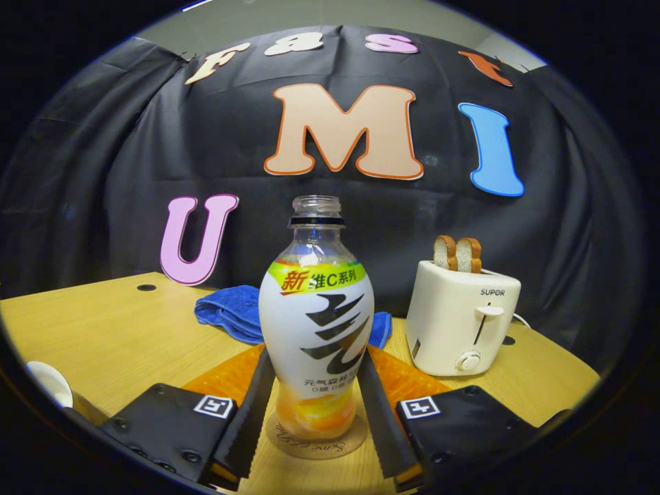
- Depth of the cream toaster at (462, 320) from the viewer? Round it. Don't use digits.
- Twenty centimetres.
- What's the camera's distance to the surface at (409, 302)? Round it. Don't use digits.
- Forty-four centimetres.
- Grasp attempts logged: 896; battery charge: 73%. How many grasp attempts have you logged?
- I have logged 896 grasp attempts.
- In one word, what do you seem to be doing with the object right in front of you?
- Grasping
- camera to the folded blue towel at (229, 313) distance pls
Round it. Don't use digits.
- Thirty-three centimetres.
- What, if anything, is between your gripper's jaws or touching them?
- A clear plastic bottle with a mostly white label is between the jaws.
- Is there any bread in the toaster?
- Yes, there is.
